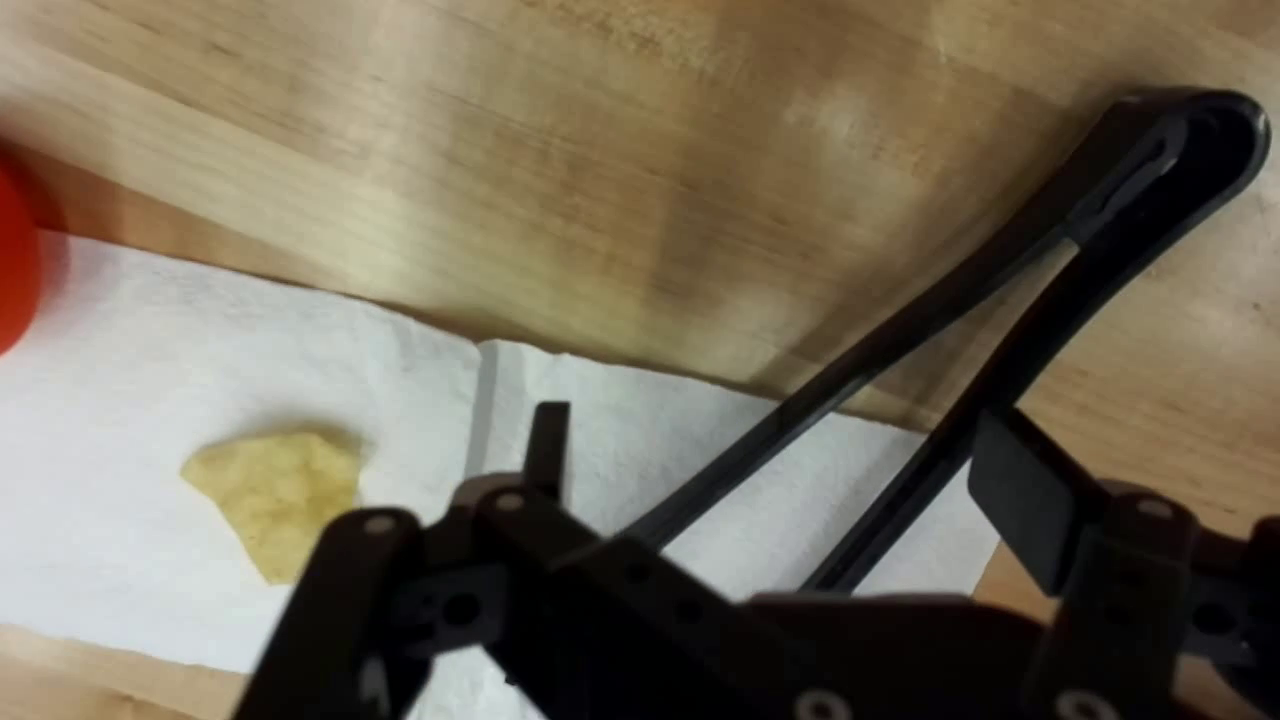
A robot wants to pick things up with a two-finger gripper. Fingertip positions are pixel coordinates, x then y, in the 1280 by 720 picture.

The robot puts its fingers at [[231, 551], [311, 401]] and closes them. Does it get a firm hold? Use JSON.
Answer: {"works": true}

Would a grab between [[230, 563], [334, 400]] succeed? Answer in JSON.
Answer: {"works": true}

